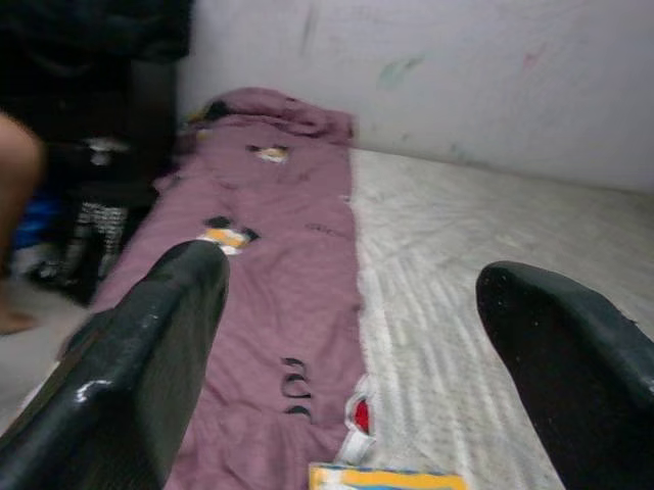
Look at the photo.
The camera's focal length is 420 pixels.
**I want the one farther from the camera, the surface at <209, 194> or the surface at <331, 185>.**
surface at <331, 185>

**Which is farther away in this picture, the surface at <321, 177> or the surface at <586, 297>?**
surface at <321, 177>

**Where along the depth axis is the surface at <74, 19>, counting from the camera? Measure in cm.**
86.9

